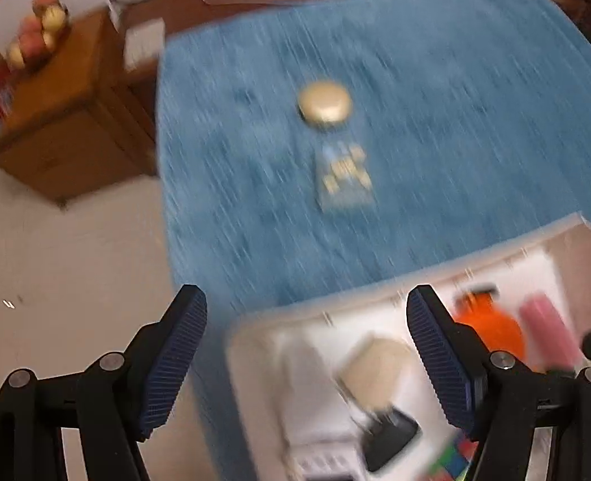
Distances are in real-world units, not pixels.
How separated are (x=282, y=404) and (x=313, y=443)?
4.1cm

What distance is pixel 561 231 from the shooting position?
200mm

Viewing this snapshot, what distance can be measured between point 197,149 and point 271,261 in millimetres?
144

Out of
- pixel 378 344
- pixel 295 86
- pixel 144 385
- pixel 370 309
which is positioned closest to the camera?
pixel 144 385

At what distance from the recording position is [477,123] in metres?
0.32

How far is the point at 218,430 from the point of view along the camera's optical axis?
0.27m

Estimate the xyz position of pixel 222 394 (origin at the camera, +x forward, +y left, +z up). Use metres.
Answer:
(0.278, 0.063, -0.135)

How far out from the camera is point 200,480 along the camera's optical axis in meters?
0.81

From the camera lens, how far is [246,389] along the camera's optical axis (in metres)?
0.21

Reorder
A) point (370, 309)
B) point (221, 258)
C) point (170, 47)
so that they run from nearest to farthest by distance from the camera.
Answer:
1. point (370, 309)
2. point (221, 258)
3. point (170, 47)

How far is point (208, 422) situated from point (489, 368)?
269 millimetres

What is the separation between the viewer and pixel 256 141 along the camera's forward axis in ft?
1.11

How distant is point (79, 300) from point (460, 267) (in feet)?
3.83

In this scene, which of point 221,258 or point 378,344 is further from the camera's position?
point 221,258

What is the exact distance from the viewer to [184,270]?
31.1 centimetres

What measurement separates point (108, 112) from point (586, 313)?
1.00m

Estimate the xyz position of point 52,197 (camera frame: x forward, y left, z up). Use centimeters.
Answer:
(101.6, 87.0, 12.8)

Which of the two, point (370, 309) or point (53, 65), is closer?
point (370, 309)

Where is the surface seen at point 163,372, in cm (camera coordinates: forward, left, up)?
(8.0, 3.4, -3.4)

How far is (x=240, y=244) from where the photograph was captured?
1.025ft

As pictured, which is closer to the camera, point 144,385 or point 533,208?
point 144,385

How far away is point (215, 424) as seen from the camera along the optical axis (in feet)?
0.89

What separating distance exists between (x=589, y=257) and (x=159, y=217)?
3.554 feet
